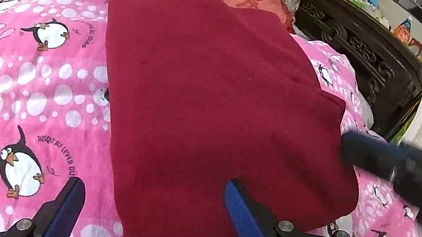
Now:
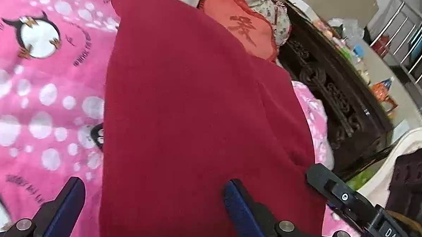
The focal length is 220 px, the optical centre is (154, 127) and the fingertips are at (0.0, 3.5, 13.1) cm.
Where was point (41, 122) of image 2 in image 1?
[63, 93]
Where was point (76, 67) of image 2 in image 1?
[84, 48]
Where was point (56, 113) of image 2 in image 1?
[73, 83]
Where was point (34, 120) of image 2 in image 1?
[57, 93]
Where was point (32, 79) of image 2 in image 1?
[51, 64]
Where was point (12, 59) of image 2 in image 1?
[34, 53]
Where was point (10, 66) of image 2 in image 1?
[33, 59]
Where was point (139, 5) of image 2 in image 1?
out of view
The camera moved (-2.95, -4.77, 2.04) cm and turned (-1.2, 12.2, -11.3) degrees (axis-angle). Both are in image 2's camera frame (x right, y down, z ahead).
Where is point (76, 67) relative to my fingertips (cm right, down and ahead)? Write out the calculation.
In image 1: (84, 48)
Lens distortion: too large to triangulate
Depth by eye ≈ 14.7 cm
Right of the camera ≈ -5.6 cm
Down from the camera ≈ -4.3 cm
Offset = (right, down, depth) − fingertips = (-5.6, -4.3, 14.7) − (0.0, 3.5, 13.1) = (-5.6, -7.8, 1.6) cm
Between the fingers? no
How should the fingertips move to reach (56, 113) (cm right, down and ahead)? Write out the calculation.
In image 1: (73, 83)
Lens distortion: too large to triangulate
Depth by eye ≈ 13.8 cm
Right of the camera ≈ -6.6 cm
Down from the camera ≈ -0.9 cm
Offset = (right, down, depth) − fingertips = (-6.6, -0.9, 13.8) − (0.0, 3.5, 13.1) = (-6.6, -4.4, 0.7) cm
Between the fingers? no
